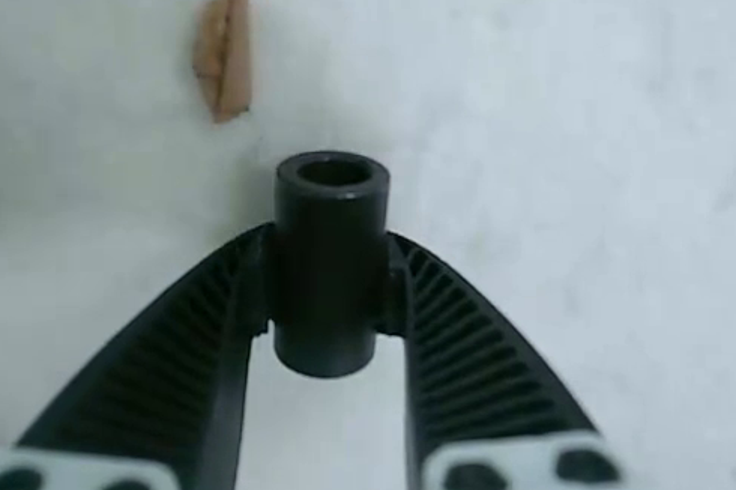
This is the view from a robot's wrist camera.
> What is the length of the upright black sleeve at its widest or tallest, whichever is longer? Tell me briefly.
It's about 40 mm long.
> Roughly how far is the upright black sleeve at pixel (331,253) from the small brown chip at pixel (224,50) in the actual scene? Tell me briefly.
That's roughly 37 mm.
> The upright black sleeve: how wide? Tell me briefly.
My estimate is 22 mm.
